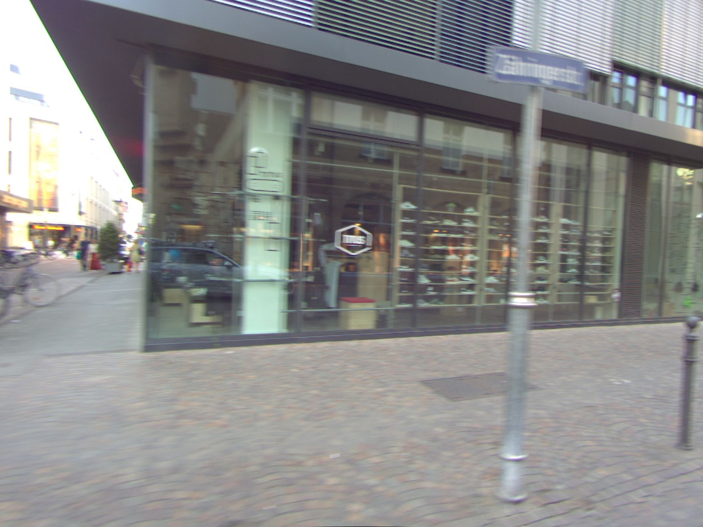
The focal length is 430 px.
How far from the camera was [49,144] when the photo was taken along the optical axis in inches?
2283

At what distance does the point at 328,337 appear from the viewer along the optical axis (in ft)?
21.7

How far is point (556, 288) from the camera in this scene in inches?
428

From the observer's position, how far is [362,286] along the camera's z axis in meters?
8.55

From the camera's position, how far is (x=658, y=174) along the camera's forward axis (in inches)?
404

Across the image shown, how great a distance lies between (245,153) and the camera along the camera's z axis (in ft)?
21.8

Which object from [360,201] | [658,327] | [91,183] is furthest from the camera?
[91,183]

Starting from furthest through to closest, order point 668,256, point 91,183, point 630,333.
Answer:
point 91,183
point 668,256
point 630,333

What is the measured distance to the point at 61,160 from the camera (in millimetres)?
59346

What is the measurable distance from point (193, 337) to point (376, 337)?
9.02 ft

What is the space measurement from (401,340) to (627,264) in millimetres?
6151

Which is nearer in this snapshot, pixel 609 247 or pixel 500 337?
pixel 500 337

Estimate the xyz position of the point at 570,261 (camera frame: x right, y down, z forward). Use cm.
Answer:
(462, -4, 900)

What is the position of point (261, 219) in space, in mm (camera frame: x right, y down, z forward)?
(-1364, -636, 6640)

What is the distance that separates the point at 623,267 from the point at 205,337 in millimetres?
8899

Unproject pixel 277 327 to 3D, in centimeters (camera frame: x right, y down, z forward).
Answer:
(-116, 97, 683)

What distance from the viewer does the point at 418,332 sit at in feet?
24.1

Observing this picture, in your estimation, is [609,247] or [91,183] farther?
[91,183]

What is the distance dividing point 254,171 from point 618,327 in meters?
7.80

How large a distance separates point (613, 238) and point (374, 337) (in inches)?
250

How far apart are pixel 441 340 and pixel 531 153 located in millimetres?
4730

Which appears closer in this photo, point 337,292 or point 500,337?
point 500,337

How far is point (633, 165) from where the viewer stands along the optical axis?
31.3 ft
